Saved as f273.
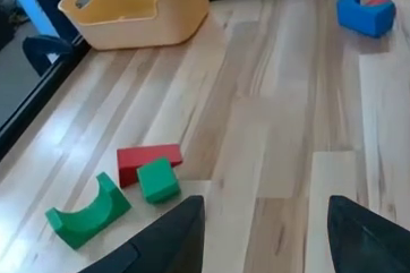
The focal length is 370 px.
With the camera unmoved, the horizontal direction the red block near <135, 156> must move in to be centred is right.
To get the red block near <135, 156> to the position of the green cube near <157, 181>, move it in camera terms 2.9 centimetres to the right, 2.1 centimetres down and 3.4 centimetres back.
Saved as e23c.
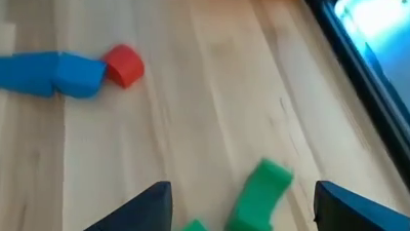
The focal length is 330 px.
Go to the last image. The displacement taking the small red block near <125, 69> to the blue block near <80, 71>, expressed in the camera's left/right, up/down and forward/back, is 3.2 centimetres to the left, 0.6 centimetres down and 2.1 centimetres back.
